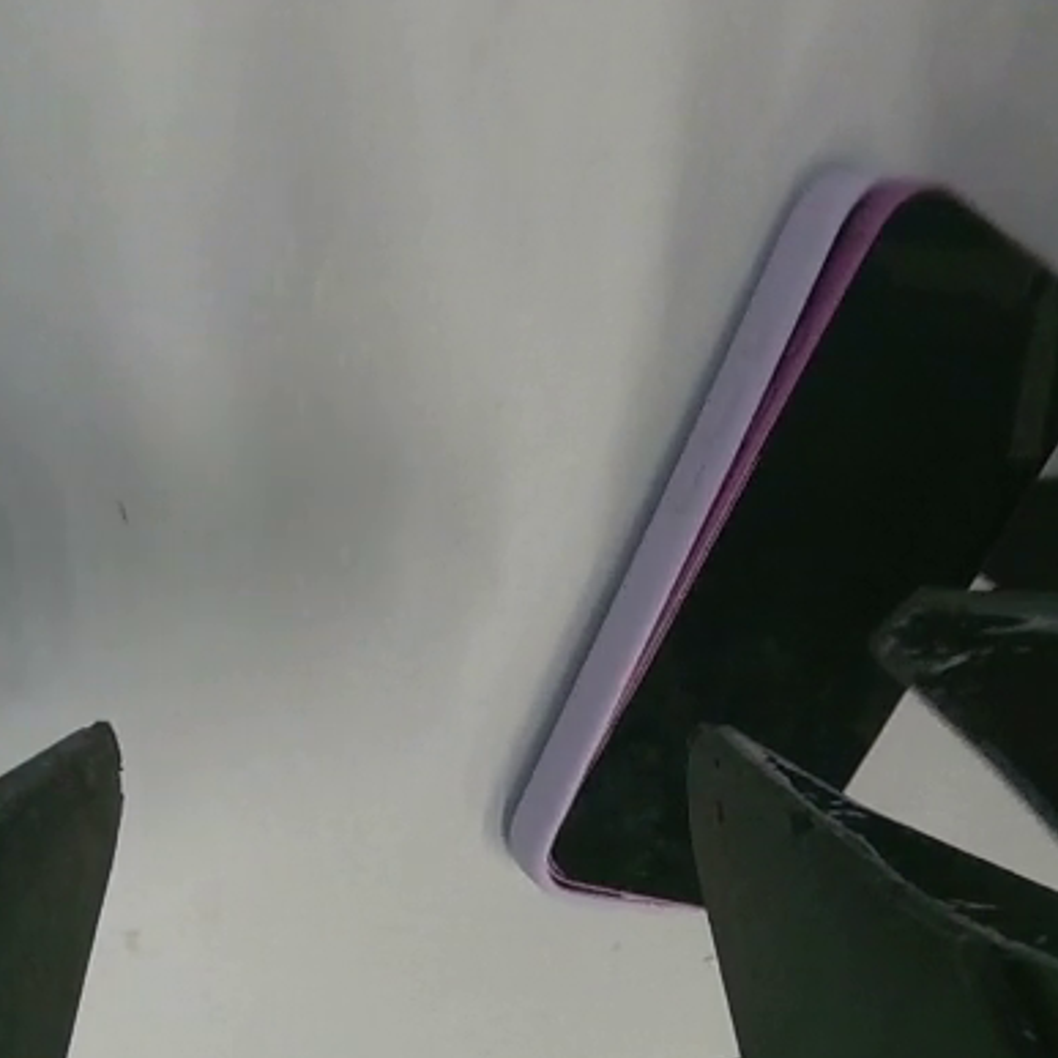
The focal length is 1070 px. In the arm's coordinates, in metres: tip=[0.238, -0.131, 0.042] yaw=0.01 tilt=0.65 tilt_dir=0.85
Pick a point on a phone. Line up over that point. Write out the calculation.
Phone: pixel (813, 228)
Where the gripper would land: (297, 650)
Error right in the image ≈ 0.102 m
Error up in the image ≈ 0.065 m
Image right, in the arm's axes = (cos(yaw), sin(yaw)) = (cos(0.01), sin(0.01)) = (1.000, 0.010)
Image up, in the arm's axes = (-sin(yaw), cos(yaw)) = (-0.010, 1.000)
Move = error right × image right + error up × image up = 0.102 × (1.000, 0.010) + 0.065 × (-0.010, 1.000) = (0.101, 0.066) m
Goal = tip + move = (0.238, -0.131) + (0.101, 0.066) = (0.339, -0.065) m
Length of the move = √(0.101² + 0.066²) = 0.121 m
Lined up to begin with (within 0.02 m)? 0.121 ≥ 0.02, so no
